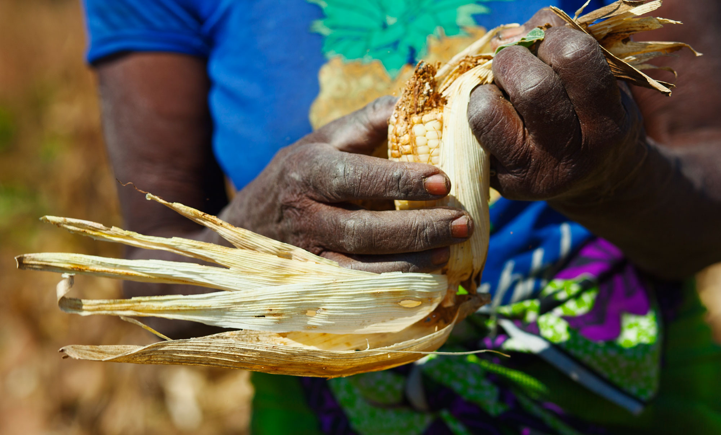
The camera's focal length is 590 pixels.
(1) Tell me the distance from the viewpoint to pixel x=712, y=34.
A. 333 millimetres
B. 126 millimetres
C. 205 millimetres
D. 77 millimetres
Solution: A
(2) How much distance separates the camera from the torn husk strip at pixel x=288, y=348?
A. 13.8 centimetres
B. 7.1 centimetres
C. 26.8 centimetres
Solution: C
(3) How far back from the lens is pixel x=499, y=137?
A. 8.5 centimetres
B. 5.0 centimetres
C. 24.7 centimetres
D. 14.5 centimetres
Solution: C
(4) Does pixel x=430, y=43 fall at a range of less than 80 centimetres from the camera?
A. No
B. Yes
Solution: B
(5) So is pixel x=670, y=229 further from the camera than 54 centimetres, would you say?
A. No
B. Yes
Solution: A
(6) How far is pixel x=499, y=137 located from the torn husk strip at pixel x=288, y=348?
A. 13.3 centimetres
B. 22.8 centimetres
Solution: A
